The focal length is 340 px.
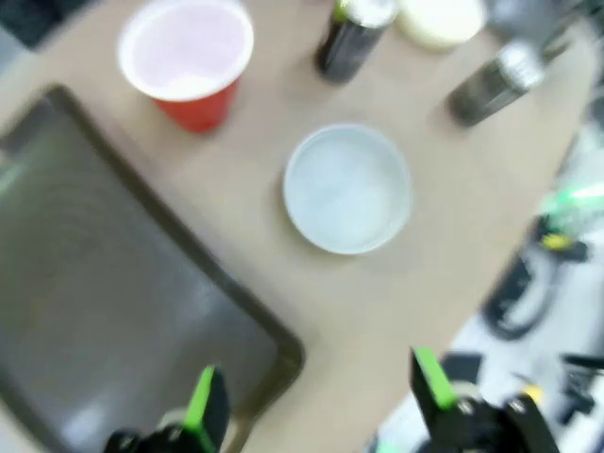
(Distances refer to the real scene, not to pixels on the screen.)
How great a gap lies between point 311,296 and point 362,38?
23.6 cm

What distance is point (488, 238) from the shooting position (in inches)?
13.81

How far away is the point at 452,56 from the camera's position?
35.1 cm

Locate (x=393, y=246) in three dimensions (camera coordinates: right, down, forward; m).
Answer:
(0.098, 0.013, 0.332)

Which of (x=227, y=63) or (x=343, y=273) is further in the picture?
(x=343, y=273)

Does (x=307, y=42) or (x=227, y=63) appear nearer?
(x=227, y=63)

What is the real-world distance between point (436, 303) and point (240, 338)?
0.671ft

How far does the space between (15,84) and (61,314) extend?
257 mm

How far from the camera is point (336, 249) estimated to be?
29.8 centimetres

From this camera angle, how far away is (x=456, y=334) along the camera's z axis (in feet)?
1.114

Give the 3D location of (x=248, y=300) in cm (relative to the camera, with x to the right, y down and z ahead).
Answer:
(-4.1, 5.9, 29.9)

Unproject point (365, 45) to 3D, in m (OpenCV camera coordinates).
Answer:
(0.061, -0.162, 0.260)

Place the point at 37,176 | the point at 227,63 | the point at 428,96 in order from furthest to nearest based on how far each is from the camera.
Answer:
the point at 428,96 > the point at 37,176 > the point at 227,63

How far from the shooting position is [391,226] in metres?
0.310

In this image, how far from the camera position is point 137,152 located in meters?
0.299

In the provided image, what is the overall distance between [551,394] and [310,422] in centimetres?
68.2

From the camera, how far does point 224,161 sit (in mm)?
312

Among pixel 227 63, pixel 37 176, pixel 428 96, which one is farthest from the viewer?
pixel 428 96

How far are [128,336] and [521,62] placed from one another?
1.451ft

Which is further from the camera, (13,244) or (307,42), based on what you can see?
(307,42)

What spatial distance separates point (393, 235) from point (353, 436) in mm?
218

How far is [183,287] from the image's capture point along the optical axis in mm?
294

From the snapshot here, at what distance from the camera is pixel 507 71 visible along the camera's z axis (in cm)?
24.8
